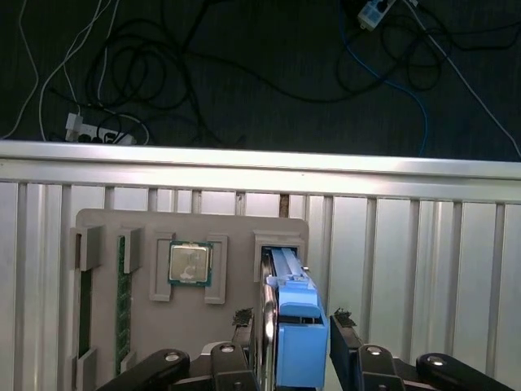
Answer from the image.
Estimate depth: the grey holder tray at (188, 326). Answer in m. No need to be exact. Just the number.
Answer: 0.29
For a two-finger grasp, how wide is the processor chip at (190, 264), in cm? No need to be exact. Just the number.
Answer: 4
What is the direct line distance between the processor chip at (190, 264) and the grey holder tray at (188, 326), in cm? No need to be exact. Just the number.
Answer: 6
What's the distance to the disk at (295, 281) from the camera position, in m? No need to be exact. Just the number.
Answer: 0.15
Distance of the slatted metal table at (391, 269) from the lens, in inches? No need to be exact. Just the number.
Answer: 12
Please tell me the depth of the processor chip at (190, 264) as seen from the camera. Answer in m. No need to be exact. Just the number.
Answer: 0.27
